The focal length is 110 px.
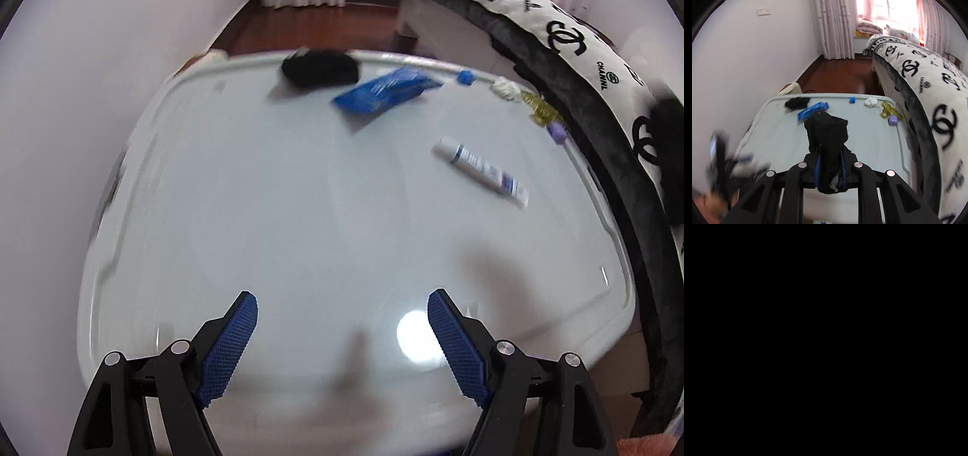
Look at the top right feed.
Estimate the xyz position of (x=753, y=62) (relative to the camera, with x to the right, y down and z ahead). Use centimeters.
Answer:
(-49.0, -35.9, 45.9)

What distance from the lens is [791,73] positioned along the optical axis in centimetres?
89.5

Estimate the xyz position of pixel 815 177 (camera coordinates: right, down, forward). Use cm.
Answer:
(-1.1, 4.4, 6.8)

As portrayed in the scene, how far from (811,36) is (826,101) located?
4.155ft

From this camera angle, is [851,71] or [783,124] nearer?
[783,124]

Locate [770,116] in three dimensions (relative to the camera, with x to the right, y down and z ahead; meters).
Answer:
(-0.258, -0.009, 0.404)

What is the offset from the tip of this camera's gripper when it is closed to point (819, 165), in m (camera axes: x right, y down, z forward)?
(-0.010, 0.004, -0.044)

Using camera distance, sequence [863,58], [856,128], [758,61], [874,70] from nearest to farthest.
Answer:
[856,128], [758,61], [874,70], [863,58]

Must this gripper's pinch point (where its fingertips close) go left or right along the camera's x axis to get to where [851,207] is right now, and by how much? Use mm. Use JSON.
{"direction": "right", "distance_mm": 49}

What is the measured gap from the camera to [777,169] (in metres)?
0.253

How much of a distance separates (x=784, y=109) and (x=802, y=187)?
1.329 feet

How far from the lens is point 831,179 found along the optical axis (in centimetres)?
8.7

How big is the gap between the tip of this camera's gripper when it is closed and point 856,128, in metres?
0.204

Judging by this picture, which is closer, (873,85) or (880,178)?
(880,178)

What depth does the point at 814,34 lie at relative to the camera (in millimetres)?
1144

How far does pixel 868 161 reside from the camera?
0.245 m

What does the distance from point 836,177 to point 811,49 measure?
1.478m

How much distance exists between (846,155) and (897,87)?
41.6 centimetres

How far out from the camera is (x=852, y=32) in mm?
1144

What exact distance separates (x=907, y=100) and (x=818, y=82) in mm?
998

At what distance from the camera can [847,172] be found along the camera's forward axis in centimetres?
7.1

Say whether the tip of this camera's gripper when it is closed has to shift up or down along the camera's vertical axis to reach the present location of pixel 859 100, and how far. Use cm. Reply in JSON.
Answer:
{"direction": "up", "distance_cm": 10.6}

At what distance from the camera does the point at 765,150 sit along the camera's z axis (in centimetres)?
29.8

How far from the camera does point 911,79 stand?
0.264 metres

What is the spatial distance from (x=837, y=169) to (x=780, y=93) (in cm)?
73.3

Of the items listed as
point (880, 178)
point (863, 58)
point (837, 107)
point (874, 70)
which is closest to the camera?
point (880, 178)

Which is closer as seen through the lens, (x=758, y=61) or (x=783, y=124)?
(x=783, y=124)
